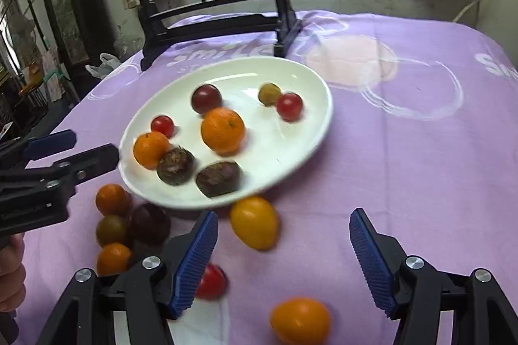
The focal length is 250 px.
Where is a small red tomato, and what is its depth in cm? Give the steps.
Pixel: (288, 105)
Opposite edges: (284, 120), (293, 93)
Size in pixels = sqrt((293 - 284)^2 + (120 - 93)^2) = 28 px
Real size ≈ 3.1 cm
Depth = focal length * real size / size in pixels = 250 * 3.1 / 28 = 27.7 cm
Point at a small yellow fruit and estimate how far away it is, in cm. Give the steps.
Pixel: (252, 216)
Opposite edges: (246, 198), (265, 250)
Size in pixels = sqrt((265 - 246)^2 + (250 - 198)^2) = 55 px
Real size ≈ 4.2 cm
Depth = focal length * real size / size in pixels = 250 * 4.2 / 55 = 19.1 cm
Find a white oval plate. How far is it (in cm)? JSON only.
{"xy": [277, 145], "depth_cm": 26.1}
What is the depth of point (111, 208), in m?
0.213
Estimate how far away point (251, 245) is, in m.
0.182
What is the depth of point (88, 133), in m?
0.352
